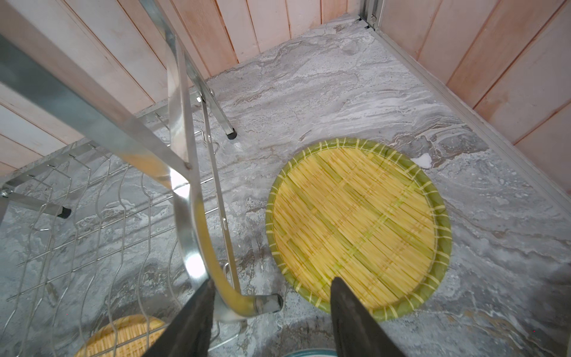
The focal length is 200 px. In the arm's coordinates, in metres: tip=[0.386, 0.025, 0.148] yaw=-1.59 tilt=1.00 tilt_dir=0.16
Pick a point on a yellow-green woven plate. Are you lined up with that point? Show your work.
Yellow-green woven plate: at (357, 223)
Spot straight below the gripper: (300, 291)
Gap right in the image ~ 0.065 m
Gap up in the image ~ 0.060 m
Image right, in the arm's axes = (cos(yaw), sin(yaw)) = (cos(-1.59), sin(-1.59)) = (-0.019, -1.000)
Image up, in the arm's axes = (-sin(yaw), cos(yaw)) = (1.000, -0.019)
Move = gap right * image right + gap up * image up = 0.065 * (-0.019, -1.000) + 0.060 * (1.000, -0.019) = (0.059, -0.066) m
Goal = tip + move = (0.386, 0.025) + (0.059, -0.066) = (0.445, -0.041) m
Distance to move = sqrt(0.059**2 + (-0.066)**2) = 0.089 m
Lined up (within 0.02 m)? 0.089 >= 0.02, so no
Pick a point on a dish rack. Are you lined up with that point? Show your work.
Dish rack: at (111, 231)
Spot straight below the gripper: (300, 291)
Gap right in the image ~ -0.282 m
Gap up in the image ~ 0.076 m
Image right, in the arm's axes = (cos(yaw), sin(yaw)) = (cos(-1.59), sin(-1.59)) = (-0.019, -1.000)
Image up, in the arm's axes = (-sin(yaw), cos(yaw)) = (1.000, -0.019)
Move = gap right * image right + gap up * image up = -0.282 * (-0.019, -1.000) + 0.076 * (1.000, -0.019) = (0.081, 0.281) m
Goal = tip + move = (0.386, 0.025) + (0.081, 0.281) = (0.467, 0.306) m
Distance to move = sqrt(0.081**2 + 0.281**2) = 0.292 m
Lined up (within 0.02 m)? 0.292 >= 0.02, so no
